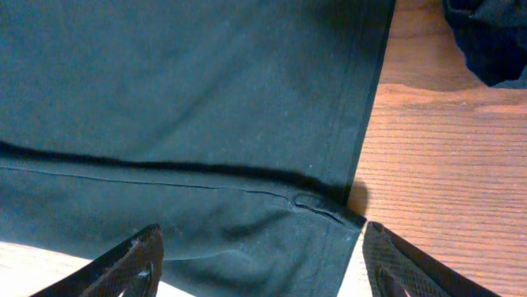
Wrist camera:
1. What lateral offset do the fingertips have to make up to be aligned with the garment at column 185, row 106?
Options: right 62 mm | left 62 mm
left 62 mm
2. Question for the scene: gripper goes 61 mm ahead in its facing direction — is the garment at column 185, row 106 still beyond it?
Options: Yes | No
Yes
